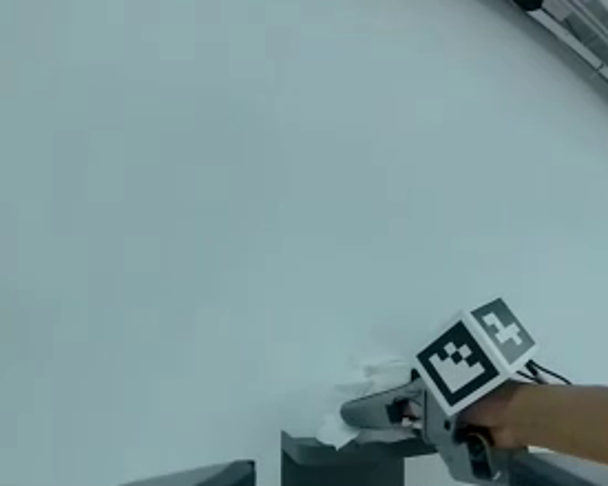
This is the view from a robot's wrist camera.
Q1. Depth of point 315,164 from the viewer? In centimetres, please. Number only.
A1. 51.6

Q2. Determine whether point 472,403 or point 164,414 is closer to the camera.
A2. point 472,403

Q3. Point 556,246 is less than 110 cm from camera, true? True or false?
A3. True.

Q4. Measure how far point 538,418 and point 315,164 are from each other. In centimetres, please. Number only.
A4. 44.2

Q5. Point 343,347: how much farther than point 538,418? In centimetres, please. Number only.
A5. 22.3

Q6. Point 472,166 — depth? In centimetres, please. Number only.
A6. 64.3

